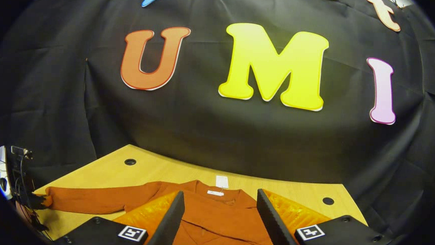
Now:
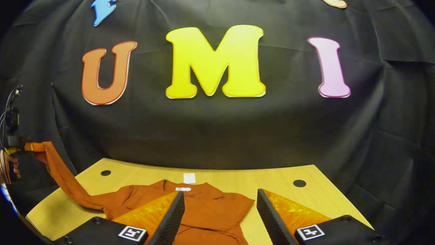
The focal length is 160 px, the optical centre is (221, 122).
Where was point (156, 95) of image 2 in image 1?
[207, 90]
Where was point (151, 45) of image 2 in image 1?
[207, 35]
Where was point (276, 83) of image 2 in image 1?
[333, 99]
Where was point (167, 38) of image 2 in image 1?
[227, 30]
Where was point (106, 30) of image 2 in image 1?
[156, 12]
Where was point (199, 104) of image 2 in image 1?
[252, 107]
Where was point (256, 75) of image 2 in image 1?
[317, 88]
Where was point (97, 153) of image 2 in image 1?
[124, 139]
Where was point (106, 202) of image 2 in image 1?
[128, 197]
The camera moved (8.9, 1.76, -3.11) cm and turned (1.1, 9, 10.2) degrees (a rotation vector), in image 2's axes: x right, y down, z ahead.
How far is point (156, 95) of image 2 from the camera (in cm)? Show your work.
Match in image 1: (207, 90)
Lens distortion: too large to triangulate
Estimated depth ≈ 55.5 cm
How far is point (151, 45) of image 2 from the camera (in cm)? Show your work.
Match in image 1: (207, 35)
Lens distortion: too large to triangulate
Estimated depth ≈ 51.9 cm
